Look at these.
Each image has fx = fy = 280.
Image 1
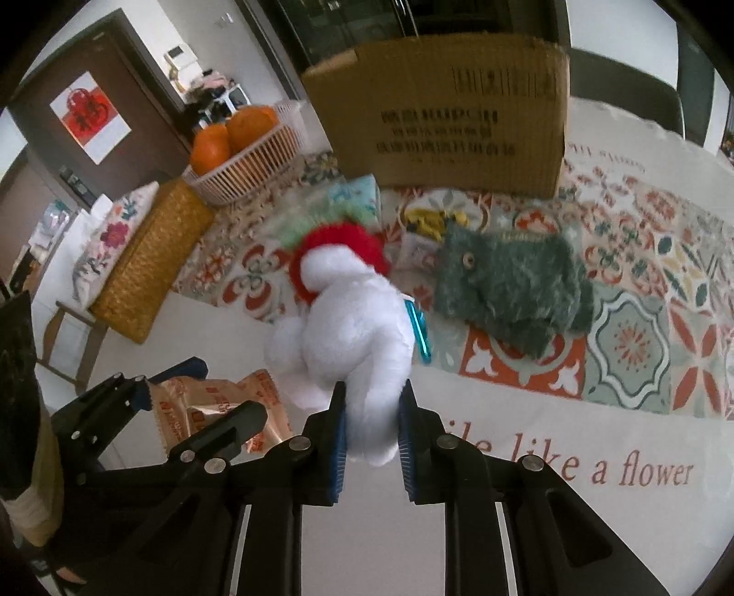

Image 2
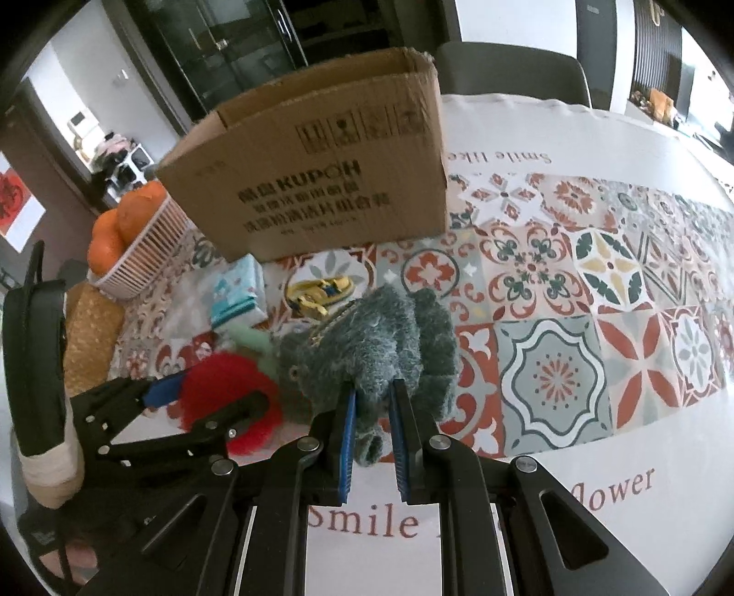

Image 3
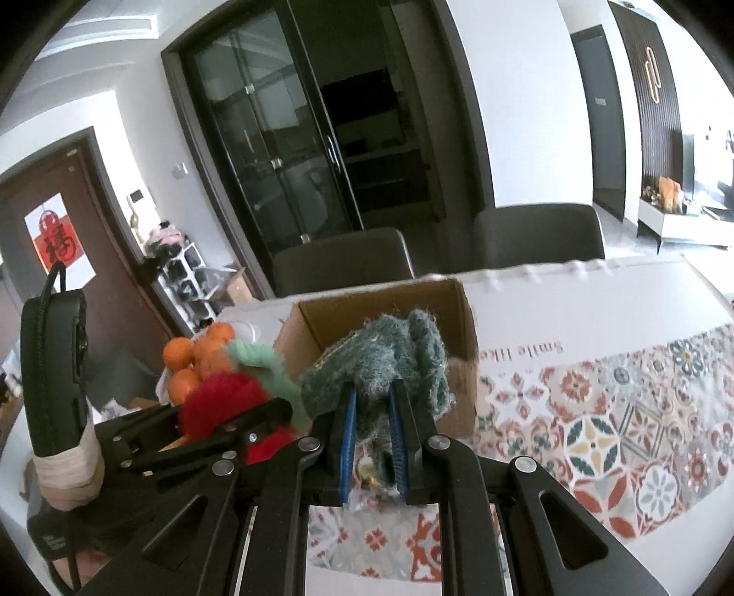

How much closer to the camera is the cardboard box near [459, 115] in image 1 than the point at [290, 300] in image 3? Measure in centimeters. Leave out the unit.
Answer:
55.4
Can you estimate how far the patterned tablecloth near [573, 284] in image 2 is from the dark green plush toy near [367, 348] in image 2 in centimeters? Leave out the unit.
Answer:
19.5
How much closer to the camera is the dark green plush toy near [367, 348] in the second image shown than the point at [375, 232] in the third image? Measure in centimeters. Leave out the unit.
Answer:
53.5
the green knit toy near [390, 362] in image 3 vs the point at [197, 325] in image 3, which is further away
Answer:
point at [197, 325] in image 3
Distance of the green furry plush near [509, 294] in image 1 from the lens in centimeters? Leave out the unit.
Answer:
16.7
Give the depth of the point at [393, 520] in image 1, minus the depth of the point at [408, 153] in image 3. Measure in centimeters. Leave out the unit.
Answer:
-260.3
